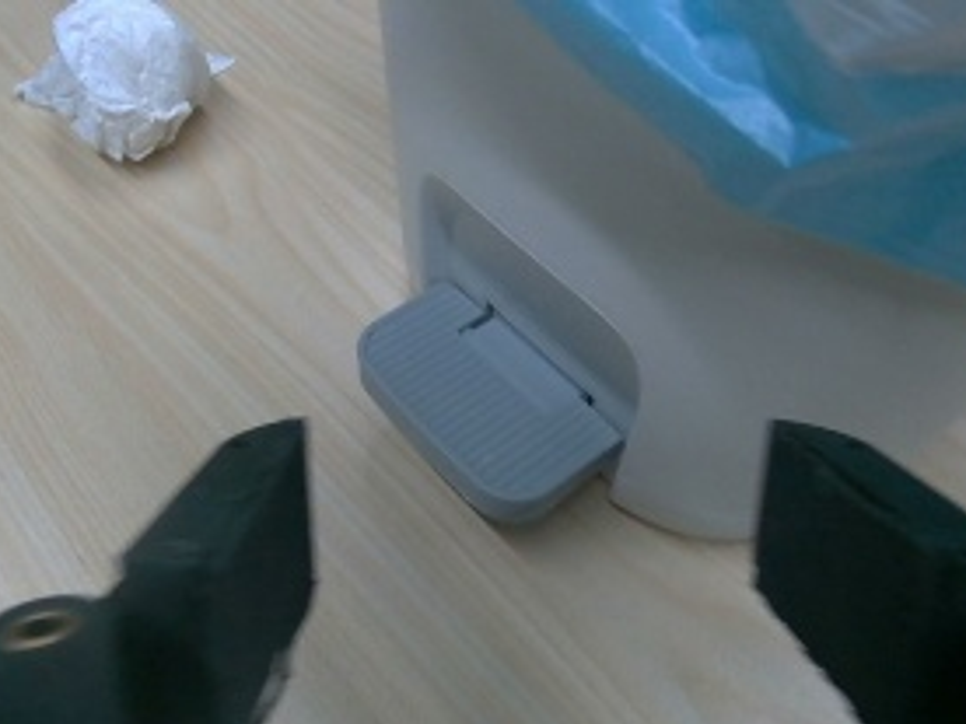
<question>teleop here, will the grey ribbed pedal fit between the pads at 9.8 cm open?</question>
<answer>Yep</answer>
<question>If you measured the grey ribbed pedal with a tape, what would you get along its longest side in centimetres?</question>
<answer>7</answer>
<question>Which lies at the greater depth: the white tissue at column 131, row 68 or the grey ribbed pedal?</question>
<answer>white tissue</answer>
